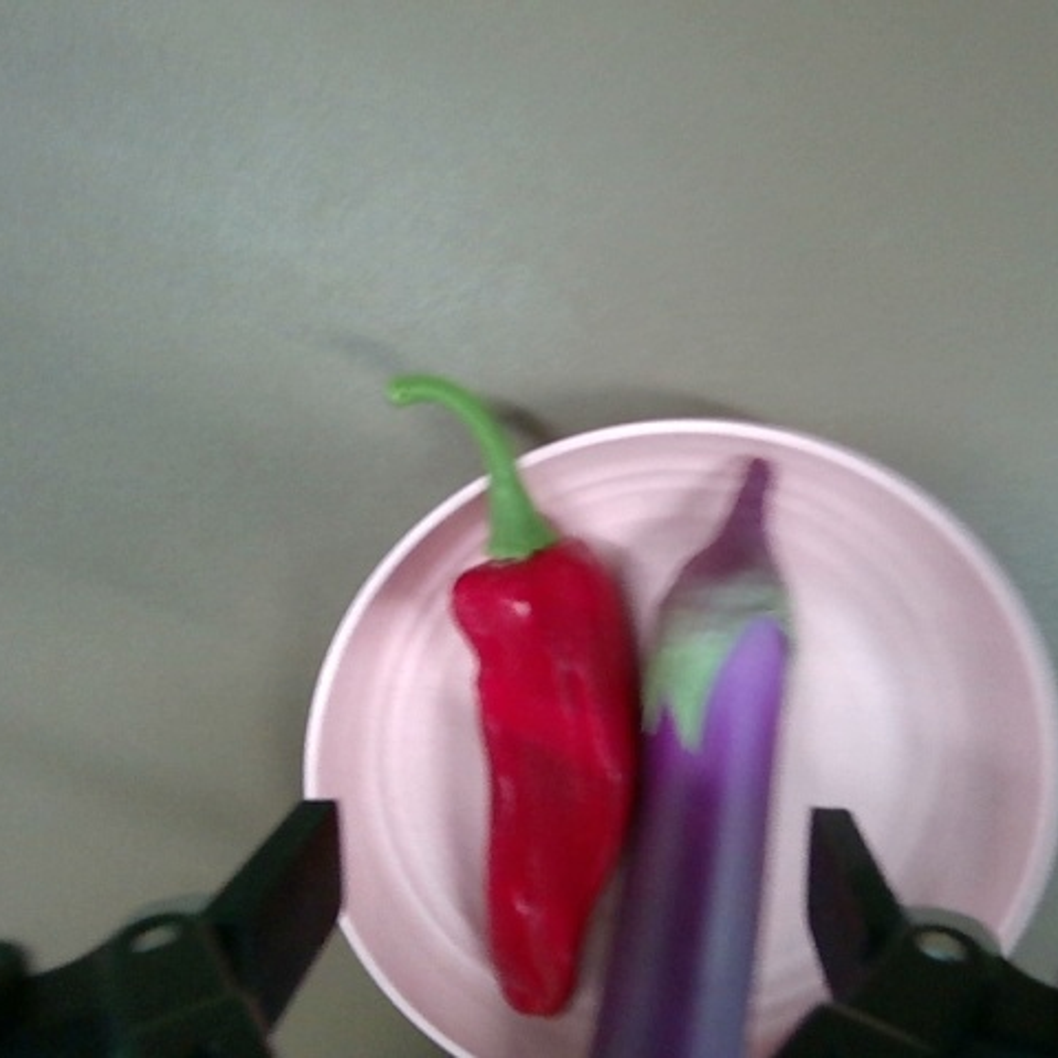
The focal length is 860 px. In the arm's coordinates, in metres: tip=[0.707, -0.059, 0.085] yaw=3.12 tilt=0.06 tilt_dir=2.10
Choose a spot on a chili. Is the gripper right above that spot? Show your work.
Chili: at (552, 750)
Where the gripper would land: (580, 768)
Gap right in the image ≈ -0.007 m
Gap up in the image ≈ 0.005 m
Image right, in the arm's axes = (cos(yaw), sin(yaw)) = (cos(3.12), sin(3.12)) = (-1.000, 0.022)
Image up, in the arm's axes = (-sin(yaw), cos(yaw)) = (-0.022, -1.000)
Move = gap right × image right + gap up × image up = -0.007 × (-1.000, 0.022) + 0.005 × (-0.022, -1.000) = (0.007, -0.005) m
Goal = tip + move = (0.707, -0.059) + (0.007, -0.005) = (0.714, -0.064) m
Distance to move = √(0.007² + (-0.005)²) = 0.009 m
Lined up (within 0.02 m)? 0.009 < 0.02, so yes
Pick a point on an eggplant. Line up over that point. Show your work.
Eggplant: at (706, 816)
Where the gripper would land: (580, 768)
Gap right in the image ≈ 0.029 m
Gap up in the image ≈ -0.008 m
Image right, in the arm's axes = (cos(yaw), sin(yaw)) = (cos(3.12), sin(3.12)) = (-1.000, 0.022)
Image up, in the arm's axes = (-sin(yaw), cos(yaw)) = (-0.022, -1.000)
Move = gap right × image right + gap up × image up = 0.029 × (-1.000, 0.022) + (-0.008) × (-0.022, -1.000) = (-0.029, 0.009) m
Goal = tip + move = (0.707, -0.059) + (-0.029, 0.009) = (0.678, -0.050) m
Distance to move = √((-0.029)² + 0.009²) = 0.030 m
Already lined up (within 0.02 m)? 0.030 ≥ 0.02, so no
